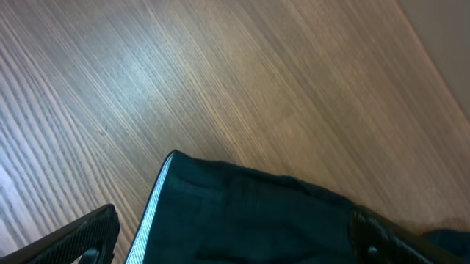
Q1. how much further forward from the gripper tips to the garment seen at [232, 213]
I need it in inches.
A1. Looks like 5 inches.

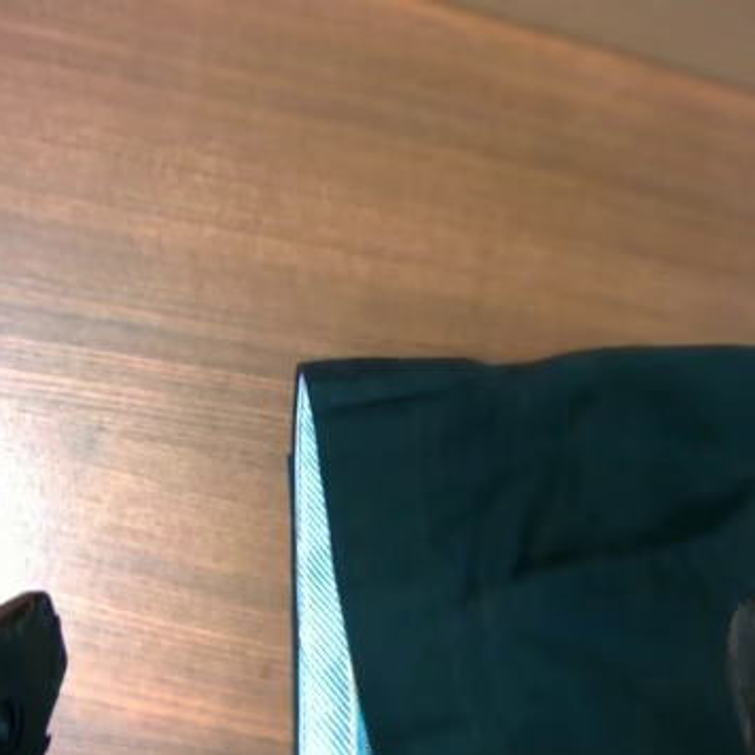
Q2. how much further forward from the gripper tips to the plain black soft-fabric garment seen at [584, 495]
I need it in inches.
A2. Looks like 7 inches.

